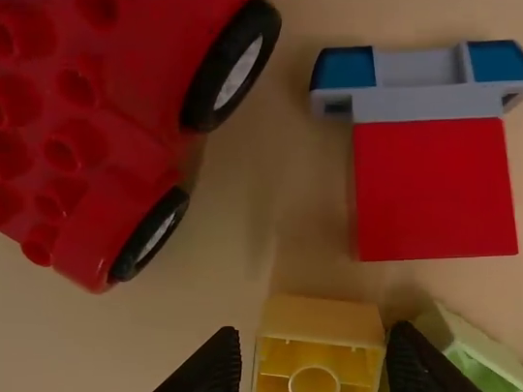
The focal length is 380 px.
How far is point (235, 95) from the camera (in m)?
0.081
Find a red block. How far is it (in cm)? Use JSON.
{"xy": [437, 190], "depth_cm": 7.9}
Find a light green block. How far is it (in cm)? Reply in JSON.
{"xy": [485, 364], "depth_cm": 9.1}
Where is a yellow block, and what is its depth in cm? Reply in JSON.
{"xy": [316, 387], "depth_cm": 9.8}
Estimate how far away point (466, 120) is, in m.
0.081
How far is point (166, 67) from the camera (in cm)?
6.5
